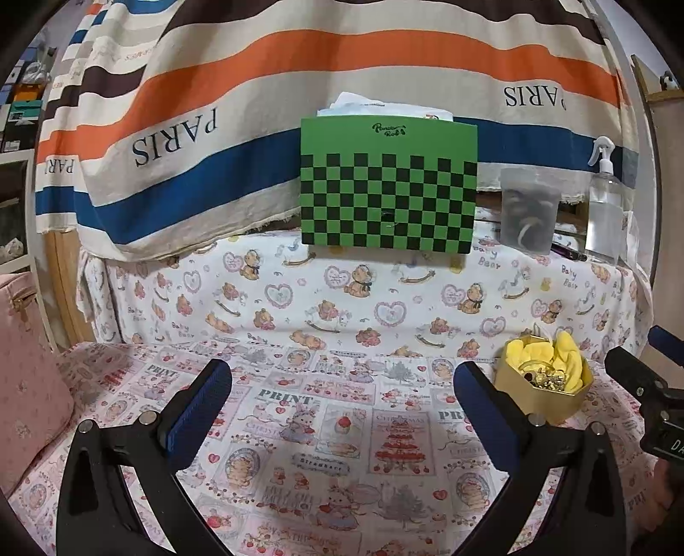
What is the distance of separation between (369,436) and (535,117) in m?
0.46

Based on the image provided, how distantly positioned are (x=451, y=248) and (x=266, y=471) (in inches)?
10.14

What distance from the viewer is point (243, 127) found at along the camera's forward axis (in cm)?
24.7

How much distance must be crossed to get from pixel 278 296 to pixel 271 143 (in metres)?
0.19

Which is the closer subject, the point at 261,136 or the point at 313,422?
the point at 313,422

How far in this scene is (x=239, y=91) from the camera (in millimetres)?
228

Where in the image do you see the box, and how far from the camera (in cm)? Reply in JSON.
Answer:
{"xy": [543, 394], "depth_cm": 17.7}

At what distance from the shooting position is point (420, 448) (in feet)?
0.59

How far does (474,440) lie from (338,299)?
20.8 cm

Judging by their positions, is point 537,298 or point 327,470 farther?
point 537,298

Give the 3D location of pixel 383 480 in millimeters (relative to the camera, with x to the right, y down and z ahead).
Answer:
(32, 143, 152)

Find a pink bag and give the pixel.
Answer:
(26, 377)

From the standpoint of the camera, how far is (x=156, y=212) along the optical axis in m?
0.27

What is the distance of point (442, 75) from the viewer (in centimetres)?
25.8

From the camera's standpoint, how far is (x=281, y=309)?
1.033ft

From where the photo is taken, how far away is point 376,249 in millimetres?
277

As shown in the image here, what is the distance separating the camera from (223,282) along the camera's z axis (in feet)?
1.04

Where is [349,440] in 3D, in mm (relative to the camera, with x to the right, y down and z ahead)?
(7, 129, 191)
